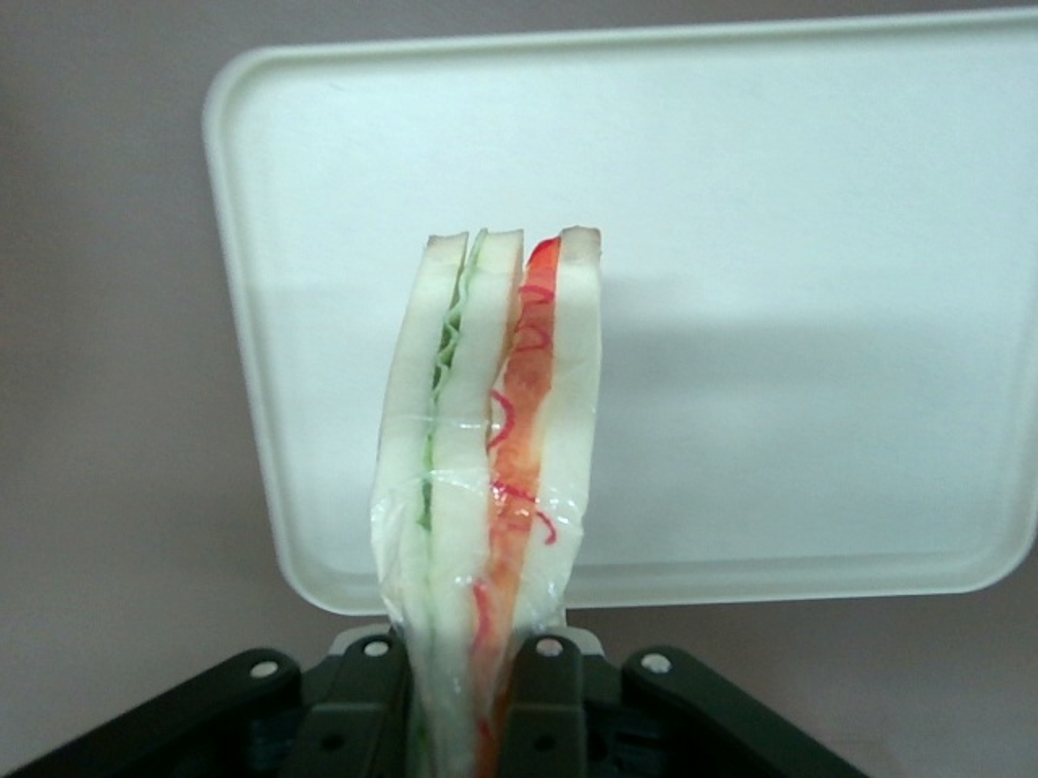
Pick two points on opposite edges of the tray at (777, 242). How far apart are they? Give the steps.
Actual size ≈ 27.0 cm
Opposite edges: (618, 32), (648, 603)
Size in pixels = sqrt((648 - 618)^2 + (603 - 32)^2) = 572 px
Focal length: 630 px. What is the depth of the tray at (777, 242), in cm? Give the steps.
Distance from the camera = focal length * actual size / size in pixels = 630 * 27.0 / 572 = 29.7 cm
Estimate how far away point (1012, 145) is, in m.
0.267
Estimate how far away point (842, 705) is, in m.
0.353
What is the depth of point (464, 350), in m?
0.155
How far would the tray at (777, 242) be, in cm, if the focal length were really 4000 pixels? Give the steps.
Distance from the camera = focal length * actual size / size in pixels = 4000 * 27.0 / 572 = 188.8 cm
